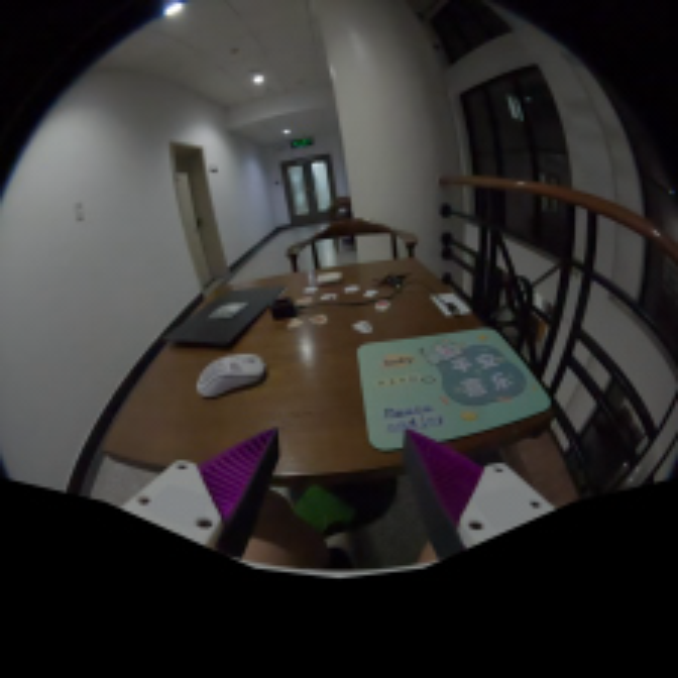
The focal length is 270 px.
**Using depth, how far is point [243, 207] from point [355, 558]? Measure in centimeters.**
About 525.7 centimeters.

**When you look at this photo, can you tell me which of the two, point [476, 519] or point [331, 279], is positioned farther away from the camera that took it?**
Point [331, 279].

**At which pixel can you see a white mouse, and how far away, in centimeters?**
[231, 373], 38.8 centimeters

